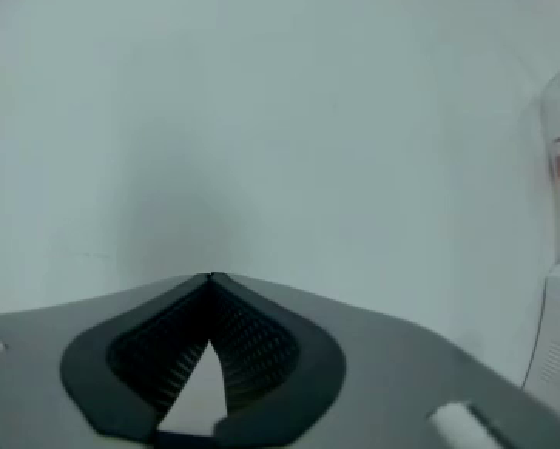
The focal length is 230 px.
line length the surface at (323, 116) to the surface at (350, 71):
11.4cm
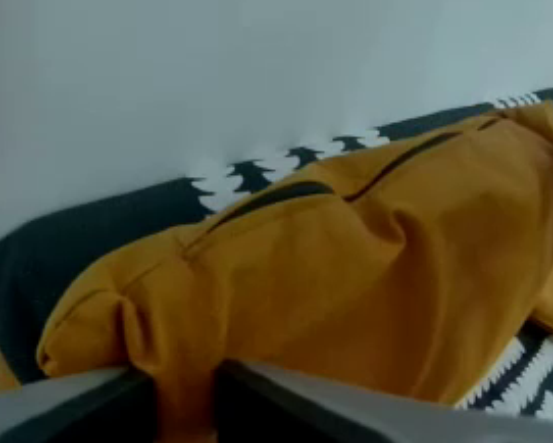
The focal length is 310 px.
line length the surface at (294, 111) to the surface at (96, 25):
18.9cm
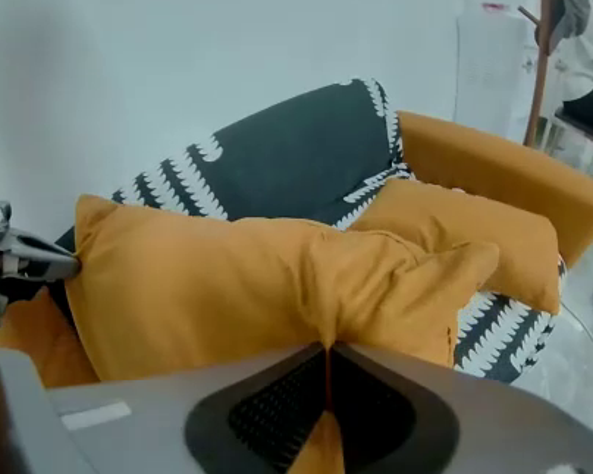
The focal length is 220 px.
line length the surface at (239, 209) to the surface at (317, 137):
25.2cm
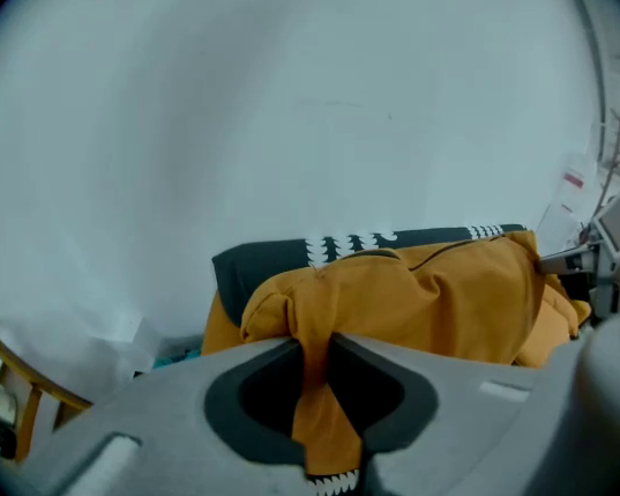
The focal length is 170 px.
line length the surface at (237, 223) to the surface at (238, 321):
20.9cm
